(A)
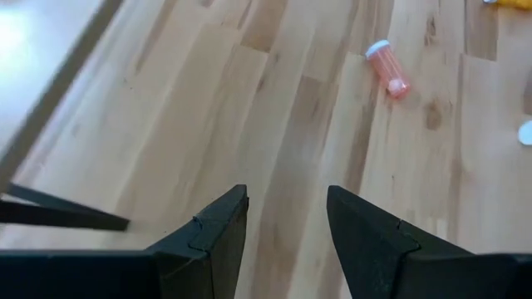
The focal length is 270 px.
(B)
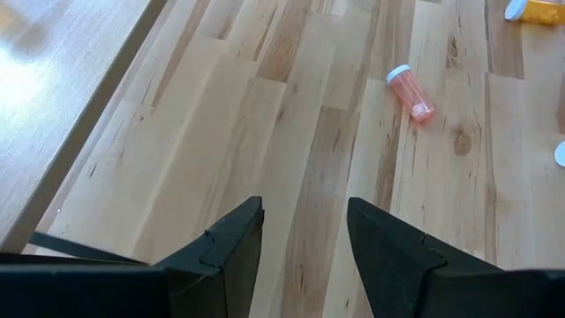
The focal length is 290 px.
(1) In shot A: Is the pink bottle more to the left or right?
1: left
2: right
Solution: 2: right
